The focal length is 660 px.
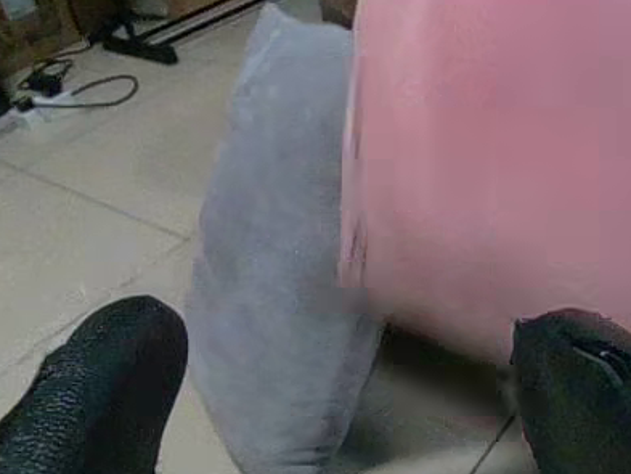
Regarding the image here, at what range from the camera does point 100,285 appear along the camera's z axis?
0.93 metres

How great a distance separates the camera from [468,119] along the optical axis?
287 mm

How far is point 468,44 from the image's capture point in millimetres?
281

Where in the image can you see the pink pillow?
(578, 143)

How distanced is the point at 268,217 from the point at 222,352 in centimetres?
14.6

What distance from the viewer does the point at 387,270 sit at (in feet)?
1.12

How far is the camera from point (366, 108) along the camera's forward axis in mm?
333

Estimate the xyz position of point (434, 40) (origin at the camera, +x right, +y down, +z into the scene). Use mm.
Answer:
(52, -85, 293)

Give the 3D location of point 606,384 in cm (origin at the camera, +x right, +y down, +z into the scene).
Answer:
(3.3, 1.7, 7.4)

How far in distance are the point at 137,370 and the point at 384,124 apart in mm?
260

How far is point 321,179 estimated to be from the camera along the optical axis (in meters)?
0.47

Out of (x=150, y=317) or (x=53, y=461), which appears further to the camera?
(x=150, y=317)

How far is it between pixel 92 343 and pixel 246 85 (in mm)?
489

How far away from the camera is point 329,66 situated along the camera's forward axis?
0.48 metres

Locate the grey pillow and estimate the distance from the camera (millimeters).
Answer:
[273, 264], 513 millimeters

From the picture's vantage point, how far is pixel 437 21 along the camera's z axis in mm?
290

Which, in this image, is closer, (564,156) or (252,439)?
(564,156)

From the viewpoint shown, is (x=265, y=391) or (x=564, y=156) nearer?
(x=564, y=156)

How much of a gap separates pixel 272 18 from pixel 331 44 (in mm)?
116
